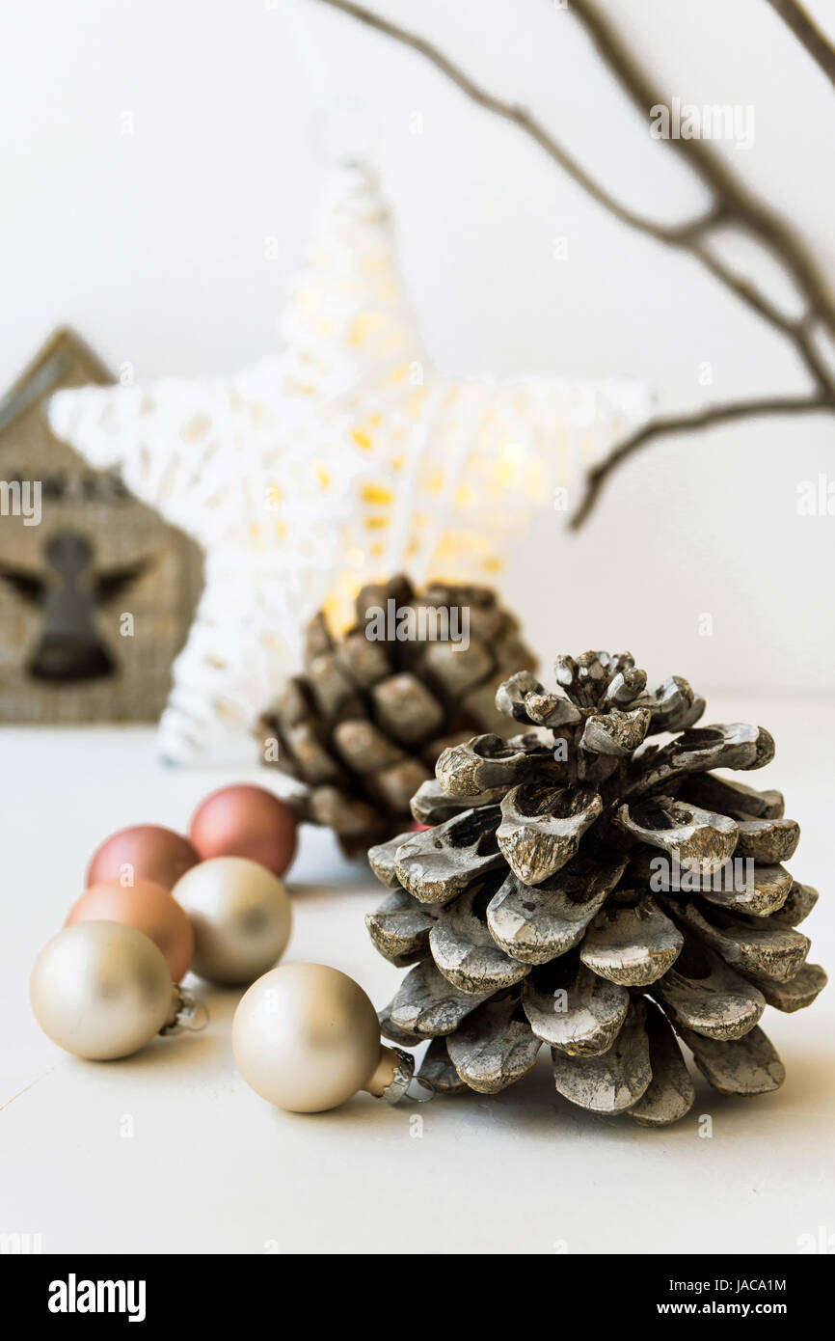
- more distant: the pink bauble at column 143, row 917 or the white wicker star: The white wicker star
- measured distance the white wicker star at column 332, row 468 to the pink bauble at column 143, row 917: 31.3 cm
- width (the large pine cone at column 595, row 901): 8.6 cm
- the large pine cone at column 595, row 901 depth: 36.9 cm
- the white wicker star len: 20.8 cm
